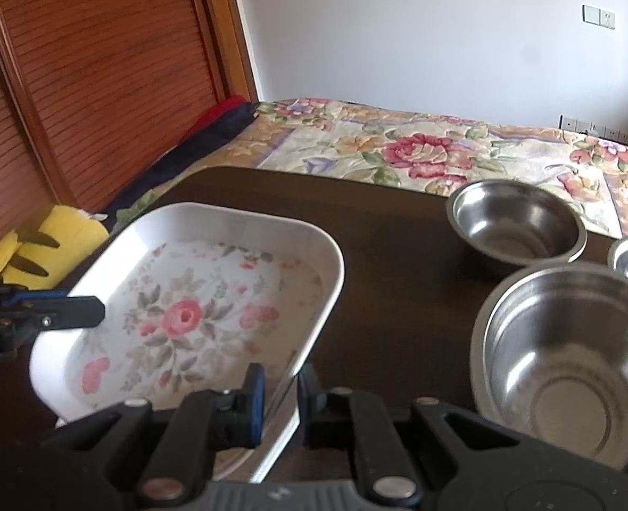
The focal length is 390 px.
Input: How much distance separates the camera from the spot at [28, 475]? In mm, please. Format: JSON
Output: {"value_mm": 46}
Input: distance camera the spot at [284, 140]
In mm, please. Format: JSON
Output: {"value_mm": 1164}
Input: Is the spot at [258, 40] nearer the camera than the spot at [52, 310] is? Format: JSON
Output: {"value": false}
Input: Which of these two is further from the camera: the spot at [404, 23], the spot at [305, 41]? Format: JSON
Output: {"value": "spot at [305, 41]"}
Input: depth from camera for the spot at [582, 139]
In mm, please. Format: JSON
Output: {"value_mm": 1022}
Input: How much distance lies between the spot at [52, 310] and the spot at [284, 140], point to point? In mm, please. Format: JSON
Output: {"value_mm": 1060}
